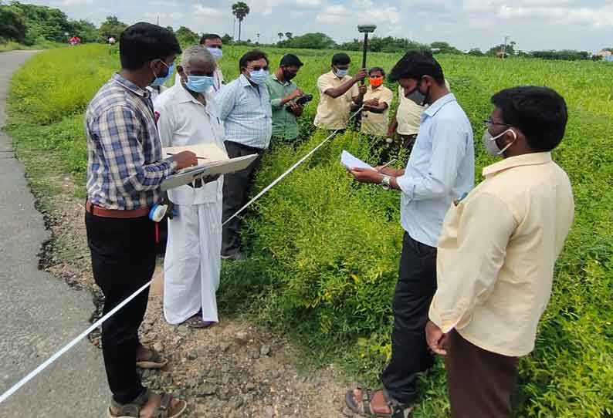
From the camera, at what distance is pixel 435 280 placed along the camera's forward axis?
2246 mm

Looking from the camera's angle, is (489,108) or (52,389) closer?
(52,389)

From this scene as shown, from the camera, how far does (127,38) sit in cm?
198

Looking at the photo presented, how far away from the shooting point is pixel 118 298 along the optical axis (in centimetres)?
224

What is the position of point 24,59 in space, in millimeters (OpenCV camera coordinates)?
(-16528, -8750, 25938)

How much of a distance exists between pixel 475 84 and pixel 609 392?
846 cm

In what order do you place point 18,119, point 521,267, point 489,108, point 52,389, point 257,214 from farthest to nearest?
point 18,119 → point 489,108 → point 257,214 → point 52,389 → point 521,267

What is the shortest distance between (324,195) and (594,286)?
6.88 ft

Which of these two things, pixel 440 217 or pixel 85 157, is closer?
pixel 440 217

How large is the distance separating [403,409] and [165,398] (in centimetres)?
130

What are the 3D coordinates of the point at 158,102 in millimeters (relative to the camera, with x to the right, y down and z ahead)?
(-977, -701, 2926)

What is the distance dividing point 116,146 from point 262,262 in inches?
76.5

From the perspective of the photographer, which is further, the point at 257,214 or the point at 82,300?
the point at 257,214

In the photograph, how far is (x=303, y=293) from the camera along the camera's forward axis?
304 centimetres

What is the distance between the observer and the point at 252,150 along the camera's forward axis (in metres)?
4.22

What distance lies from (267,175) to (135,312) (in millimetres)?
2380

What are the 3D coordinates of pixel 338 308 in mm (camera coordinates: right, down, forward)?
(211, 655, 2922)

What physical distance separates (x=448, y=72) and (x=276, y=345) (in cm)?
1301

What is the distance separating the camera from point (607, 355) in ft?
6.11

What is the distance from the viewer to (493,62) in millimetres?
22312

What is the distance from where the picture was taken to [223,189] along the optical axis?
13.8 feet

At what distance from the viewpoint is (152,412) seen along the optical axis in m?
2.36

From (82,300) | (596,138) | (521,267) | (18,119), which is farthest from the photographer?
(18,119)
